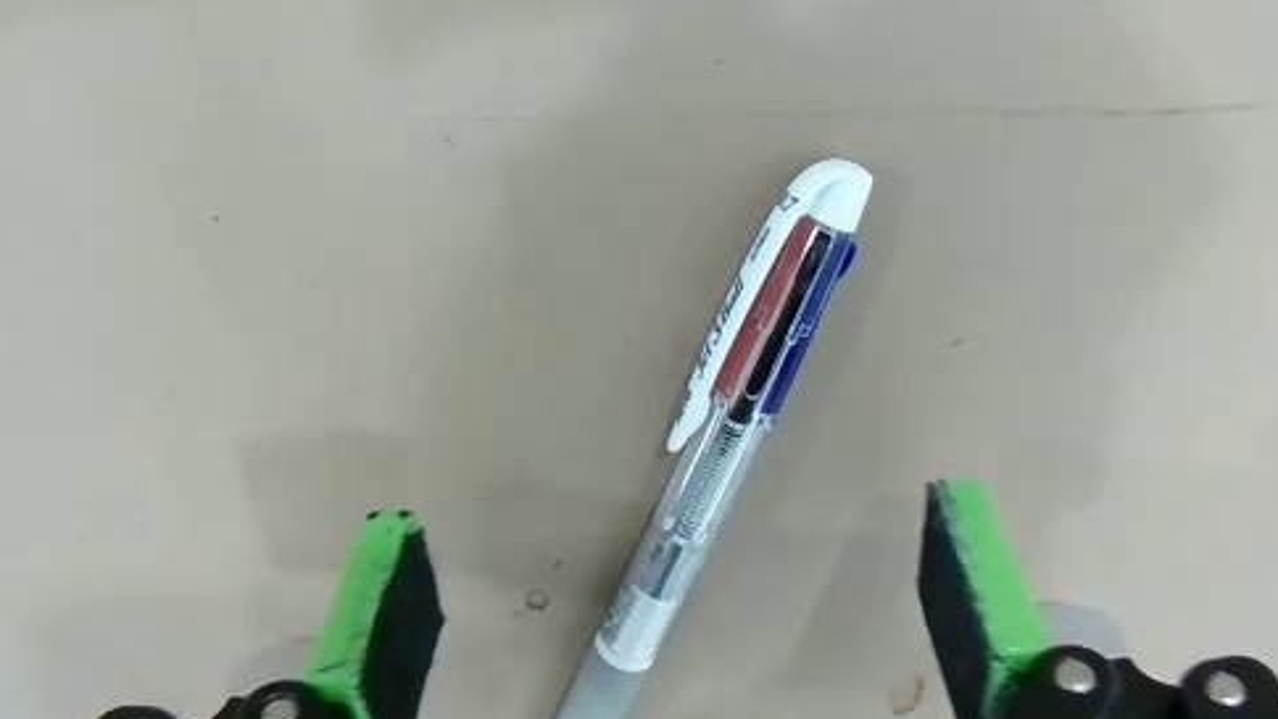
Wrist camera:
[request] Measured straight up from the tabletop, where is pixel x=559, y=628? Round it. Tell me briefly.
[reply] Measured up from the tabletop, pixel x=559, y=628 is at 0cm.
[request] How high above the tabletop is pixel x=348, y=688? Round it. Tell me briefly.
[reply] Measured up from the tabletop, pixel x=348, y=688 is at 5cm.
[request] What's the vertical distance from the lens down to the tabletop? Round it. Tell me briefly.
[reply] The camera is 13cm above the tabletop.
